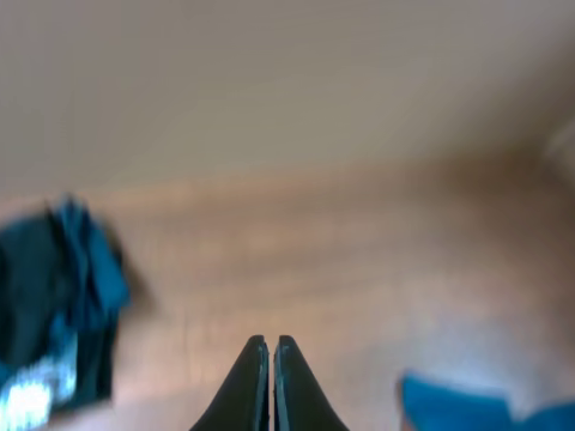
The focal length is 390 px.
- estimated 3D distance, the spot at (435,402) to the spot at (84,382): 0.499 meters
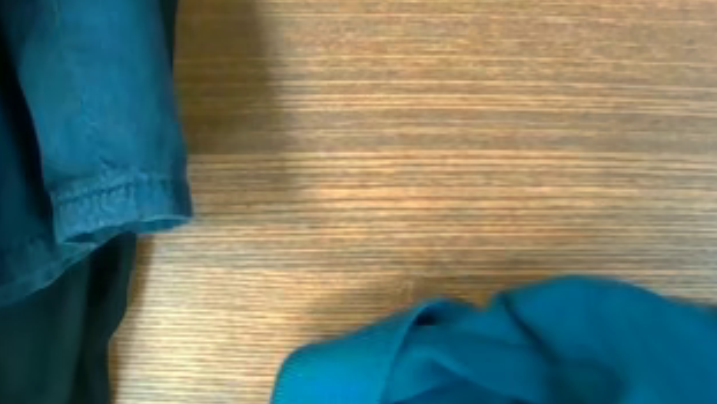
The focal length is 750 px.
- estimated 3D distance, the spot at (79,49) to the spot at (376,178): 0.116 meters
